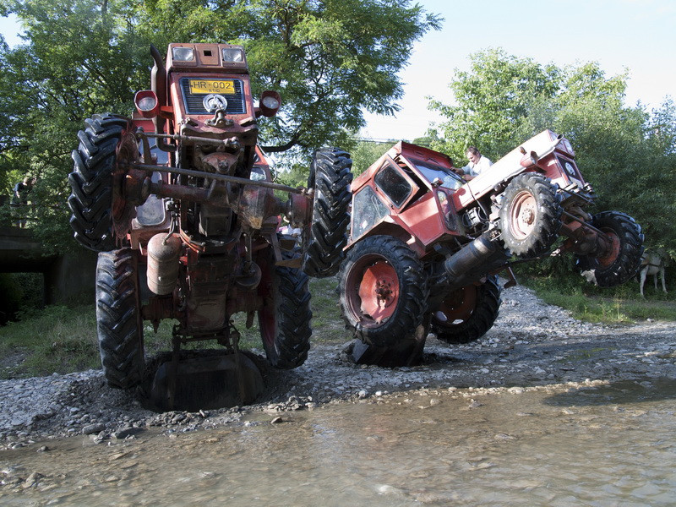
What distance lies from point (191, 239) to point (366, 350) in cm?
349

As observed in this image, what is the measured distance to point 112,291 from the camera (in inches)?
228

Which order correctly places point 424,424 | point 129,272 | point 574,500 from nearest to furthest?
point 574,500 < point 424,424 < point 129,272

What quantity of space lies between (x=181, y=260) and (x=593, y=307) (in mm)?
11268

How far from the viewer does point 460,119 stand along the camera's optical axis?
87.6ft

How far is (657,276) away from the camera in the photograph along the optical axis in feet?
65.7

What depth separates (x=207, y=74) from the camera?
479 cm

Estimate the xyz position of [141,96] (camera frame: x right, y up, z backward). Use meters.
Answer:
(-1.51, 1.21, -4.77)

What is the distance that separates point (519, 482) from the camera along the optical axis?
3199 millimetres

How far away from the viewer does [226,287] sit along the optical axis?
6.02 metres

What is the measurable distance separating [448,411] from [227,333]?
265 cm

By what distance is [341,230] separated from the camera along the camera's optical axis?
4.83 meters

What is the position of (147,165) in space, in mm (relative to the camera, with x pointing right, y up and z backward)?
(-1349, 625, -4383)

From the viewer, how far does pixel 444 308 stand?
927 centimetres

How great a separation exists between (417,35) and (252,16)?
4.77 metres

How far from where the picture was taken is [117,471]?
12.8ft

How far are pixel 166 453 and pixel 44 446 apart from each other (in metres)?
1.10

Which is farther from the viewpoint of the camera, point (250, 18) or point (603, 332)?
point (250, 18)

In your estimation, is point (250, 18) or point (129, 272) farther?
point (250, 18)

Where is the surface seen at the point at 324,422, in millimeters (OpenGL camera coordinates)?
(-107, -1382, -5074)

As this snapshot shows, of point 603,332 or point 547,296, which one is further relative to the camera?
point 547,296

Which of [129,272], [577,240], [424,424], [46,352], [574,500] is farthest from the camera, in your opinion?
[46,352]

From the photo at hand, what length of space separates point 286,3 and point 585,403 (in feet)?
45.2
